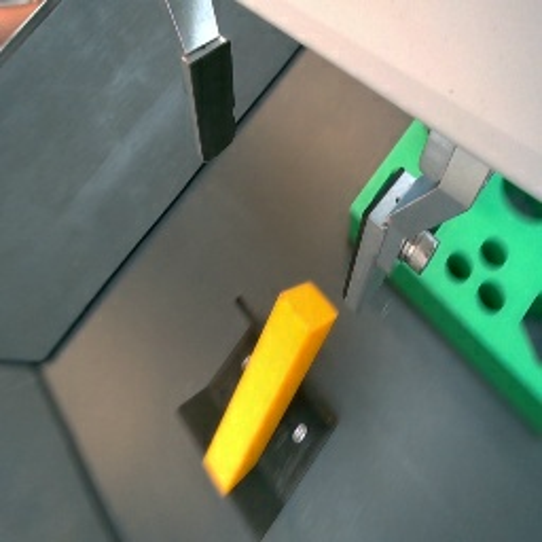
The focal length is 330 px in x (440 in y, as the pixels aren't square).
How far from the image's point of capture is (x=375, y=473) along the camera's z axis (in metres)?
0.314

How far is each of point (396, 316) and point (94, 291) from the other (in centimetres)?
36.3

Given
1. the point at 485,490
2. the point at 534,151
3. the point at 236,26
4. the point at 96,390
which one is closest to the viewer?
the point at 534,151

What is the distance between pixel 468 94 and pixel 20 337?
0.483m

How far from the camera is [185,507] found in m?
0.338

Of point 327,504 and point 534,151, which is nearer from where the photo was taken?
point 534,151

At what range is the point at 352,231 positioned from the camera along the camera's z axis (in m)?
0.363

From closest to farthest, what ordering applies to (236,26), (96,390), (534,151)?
(534,151) → (96,390) → (236,26)

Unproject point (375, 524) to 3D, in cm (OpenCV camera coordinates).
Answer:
(10.3, 17.6, 30.3)

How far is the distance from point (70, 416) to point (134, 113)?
0.930 ft

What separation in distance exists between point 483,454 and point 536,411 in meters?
0.052

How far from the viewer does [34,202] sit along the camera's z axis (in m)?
0.382

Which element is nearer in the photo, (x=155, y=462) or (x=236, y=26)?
(x=155, y=462)

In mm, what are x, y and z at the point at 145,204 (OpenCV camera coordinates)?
(-153, -64, 421)

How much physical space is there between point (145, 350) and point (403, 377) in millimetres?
288

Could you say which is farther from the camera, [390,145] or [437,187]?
[390,145]

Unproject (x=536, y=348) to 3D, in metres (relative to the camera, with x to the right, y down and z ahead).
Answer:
(0.259, 0.055, 0.312)

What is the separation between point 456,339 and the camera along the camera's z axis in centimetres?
31.8

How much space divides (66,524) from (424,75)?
41.6 cm

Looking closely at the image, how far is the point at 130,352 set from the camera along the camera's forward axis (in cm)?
39.5

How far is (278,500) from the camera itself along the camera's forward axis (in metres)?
0.314

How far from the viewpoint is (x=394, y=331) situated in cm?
34.4

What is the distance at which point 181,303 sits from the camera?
399 millimetres
